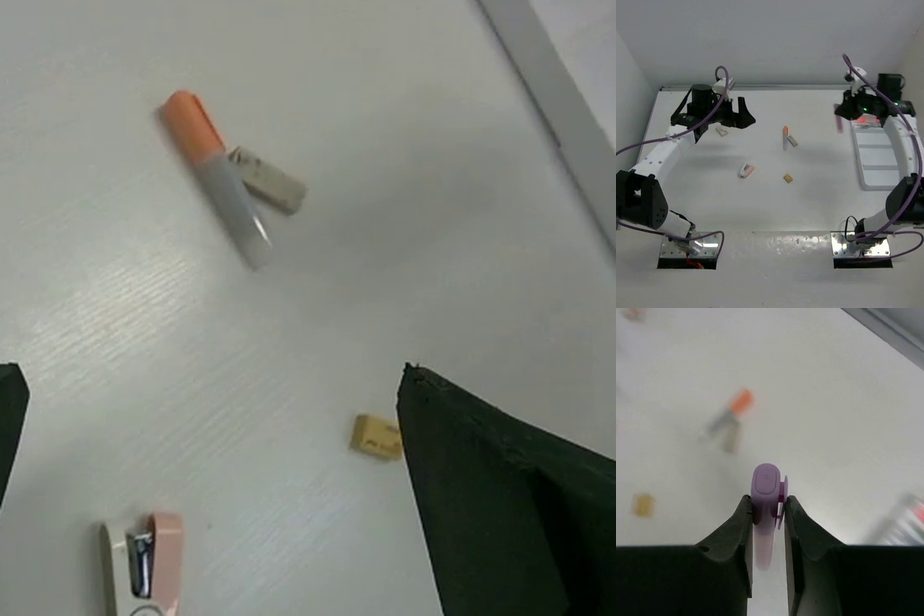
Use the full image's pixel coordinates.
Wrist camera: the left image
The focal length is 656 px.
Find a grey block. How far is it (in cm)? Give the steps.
Location: (271, 181)
Edges: (229, 160), (303, 204)
Apparent span = √((303 - 229)² + (204 - 160)²) = 86 px
True span ≈ 5.5 cm
Depth = focal length · true span / apparent span = 656 · 5.5 / 86 = 42.0 cm
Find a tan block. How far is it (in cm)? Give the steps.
Location: (374, 434)
Edges: (375, 457), (382, 417)
Apparent span = √((382 - 375)² + (457 - 417)²) = 41 px
True span ≈ 2.5 cm
Depth = focal length · true span / apparent span = 656 · 2.5 / 41 = 40.0 cm
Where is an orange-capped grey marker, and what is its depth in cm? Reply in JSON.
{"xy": [216, 176], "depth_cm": 39.7}
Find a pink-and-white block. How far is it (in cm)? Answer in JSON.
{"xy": [142, 578], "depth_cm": 33.2}
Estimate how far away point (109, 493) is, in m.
0.354
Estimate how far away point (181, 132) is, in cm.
39.6
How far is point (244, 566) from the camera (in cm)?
37.8
